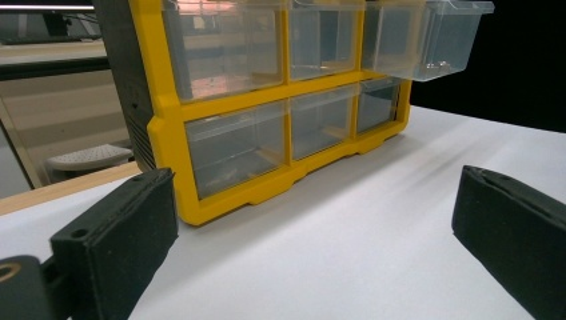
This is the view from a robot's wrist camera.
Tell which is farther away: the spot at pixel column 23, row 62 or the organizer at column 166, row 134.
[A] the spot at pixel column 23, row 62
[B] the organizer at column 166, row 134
[A]
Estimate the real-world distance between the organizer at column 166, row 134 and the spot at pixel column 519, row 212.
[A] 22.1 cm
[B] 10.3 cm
[A]
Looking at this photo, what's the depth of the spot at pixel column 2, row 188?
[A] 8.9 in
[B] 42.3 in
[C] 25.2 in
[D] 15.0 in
[B]
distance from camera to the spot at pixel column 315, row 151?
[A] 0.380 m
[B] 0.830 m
[A]
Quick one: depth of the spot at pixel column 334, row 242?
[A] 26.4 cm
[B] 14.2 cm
[A]
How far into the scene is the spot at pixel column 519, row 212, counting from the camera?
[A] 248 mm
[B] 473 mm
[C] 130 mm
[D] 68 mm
[D]
